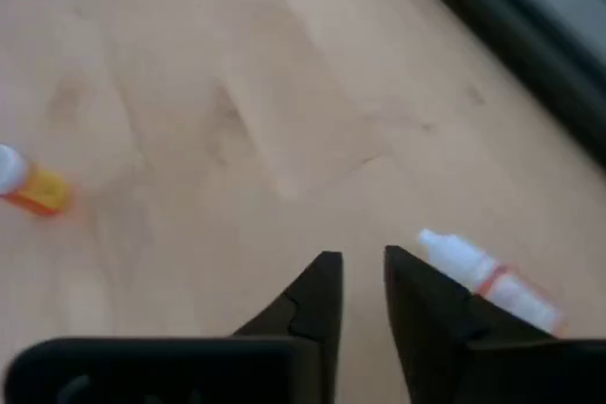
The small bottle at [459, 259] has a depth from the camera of 131 millimeters.
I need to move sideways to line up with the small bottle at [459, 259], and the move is 35 millimeters right.
